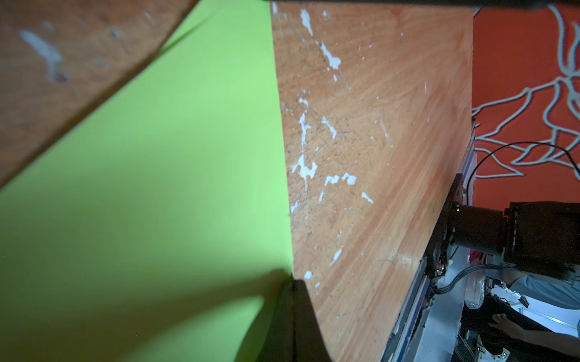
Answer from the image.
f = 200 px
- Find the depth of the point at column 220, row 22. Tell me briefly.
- 0.066 meters.
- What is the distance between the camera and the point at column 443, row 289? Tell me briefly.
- Maybe 0.312 meters.
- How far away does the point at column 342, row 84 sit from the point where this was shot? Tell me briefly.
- Looks like 0.114 meters.
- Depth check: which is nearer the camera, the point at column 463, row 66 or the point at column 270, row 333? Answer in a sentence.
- That would be the point at column 270, row 333.
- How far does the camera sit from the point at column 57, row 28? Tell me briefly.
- Around 0.043 meters.
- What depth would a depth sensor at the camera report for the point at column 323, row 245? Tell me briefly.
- 0.114 meters or so.
